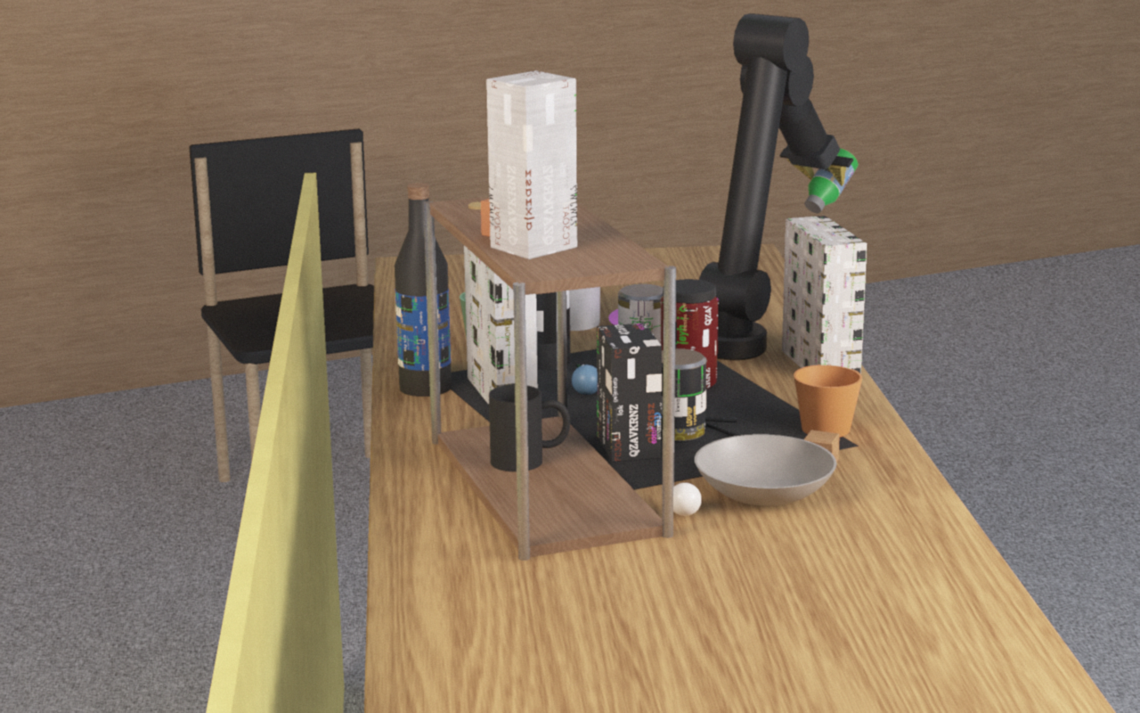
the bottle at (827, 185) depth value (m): 3.0
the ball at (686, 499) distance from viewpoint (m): 2.2
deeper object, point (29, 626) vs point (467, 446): point (29, 626)
